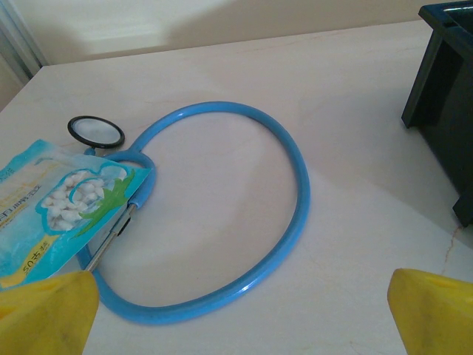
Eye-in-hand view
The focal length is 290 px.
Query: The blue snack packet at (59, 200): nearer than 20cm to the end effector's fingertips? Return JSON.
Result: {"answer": true}
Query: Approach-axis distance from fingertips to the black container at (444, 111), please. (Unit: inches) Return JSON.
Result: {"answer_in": 4.8}
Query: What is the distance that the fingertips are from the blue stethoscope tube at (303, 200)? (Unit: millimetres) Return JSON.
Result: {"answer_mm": 105}
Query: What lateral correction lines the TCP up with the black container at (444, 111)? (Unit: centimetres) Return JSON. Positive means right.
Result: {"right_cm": 13.6}
